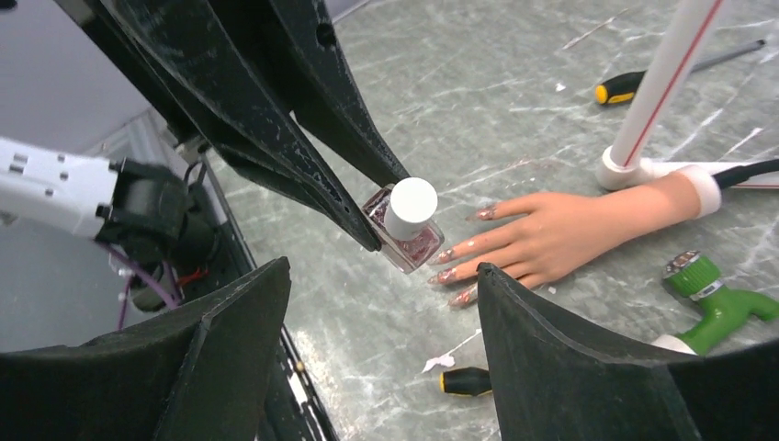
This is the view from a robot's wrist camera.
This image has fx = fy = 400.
Placing cropped thumbnails of the white pipe @ (694, 25) and the small bottle @ (399, 210) side by side in their original left-to-right order, which would be at the right end, the white pipe @ (694, 25) or the small bottle @ (399, 210)?
the white pipe
If this image were mirrored top-to-bottom, would the black-and-yellow screwdriver @ (615, 91) then be to the right or left of the small bottle @ (399, 210)?
right
Would the test x < width / 2 evaluate to true for the black-and-yellow screwdriver @ (615, 91)?
no
Assuming the black-and-yellow screwdriver @ (615, 91) and the small bottle @ (399, 210) were identical in real size, which would cover more pixels, the black-and-yellow screwdriver @ (615, 91) or the small bottle @ (399, 210)?
the small bottle
A scan reads the image's pixels row by row starting from the top. Which does it reach first, the white pipe @ (694, 25) or the small bottle @ (399, 210)?
the white pipe
With a dark bar growing down from the image's top, would the small bottle @ (399, 210) stay uncovered longer than the black-and-yellow screwdriver @ (615, 91)?
yes
